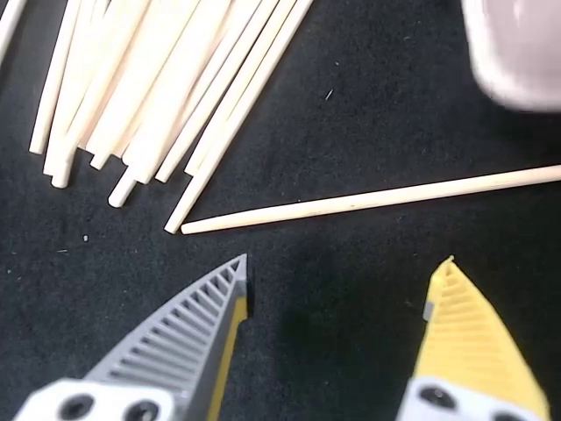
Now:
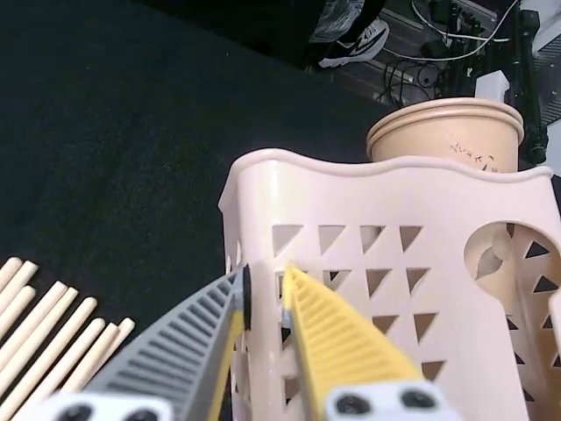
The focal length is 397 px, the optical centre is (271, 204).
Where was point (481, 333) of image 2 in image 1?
out of view
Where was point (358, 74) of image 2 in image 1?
out of view
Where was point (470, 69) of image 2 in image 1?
out of view
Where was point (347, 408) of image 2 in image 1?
on the gripper
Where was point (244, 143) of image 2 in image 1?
out of view
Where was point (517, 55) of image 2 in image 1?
out of view
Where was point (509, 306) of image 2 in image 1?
out of view
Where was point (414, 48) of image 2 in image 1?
out of view
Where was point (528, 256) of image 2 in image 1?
out of view
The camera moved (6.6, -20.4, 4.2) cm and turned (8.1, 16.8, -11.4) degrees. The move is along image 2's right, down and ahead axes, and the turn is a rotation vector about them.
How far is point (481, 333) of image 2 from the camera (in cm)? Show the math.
In image 1: out of view, so can't triangulate
Depth by eye: about 12.3 cm
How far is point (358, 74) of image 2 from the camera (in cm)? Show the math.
In image 1: out of view, so can't triangulate
Depth by eye: about 129.6 cm
